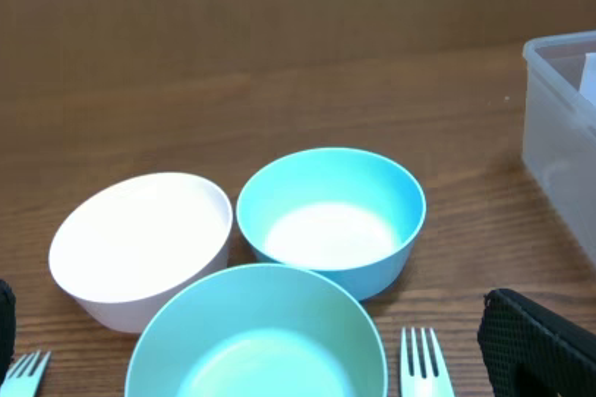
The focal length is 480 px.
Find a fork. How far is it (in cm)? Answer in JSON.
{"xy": [423, 375], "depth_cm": 24.4}
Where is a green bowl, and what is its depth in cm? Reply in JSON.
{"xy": [265, 333], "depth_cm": 27.3}
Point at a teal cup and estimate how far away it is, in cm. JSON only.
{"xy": [333, 201], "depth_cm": 37.0}
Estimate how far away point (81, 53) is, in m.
0.61
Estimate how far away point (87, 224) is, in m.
0.35
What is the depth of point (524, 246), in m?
0.31
